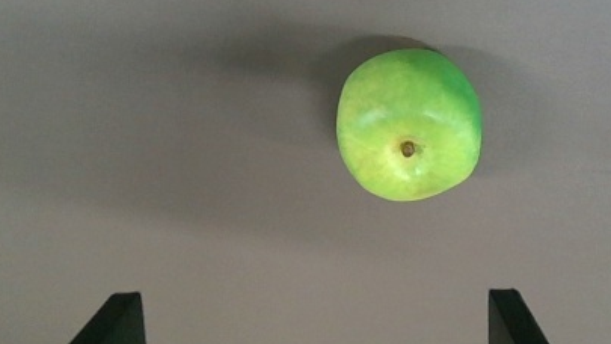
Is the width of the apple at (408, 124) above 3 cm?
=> Yes
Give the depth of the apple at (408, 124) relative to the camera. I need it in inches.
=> Depth: 11.6 in.
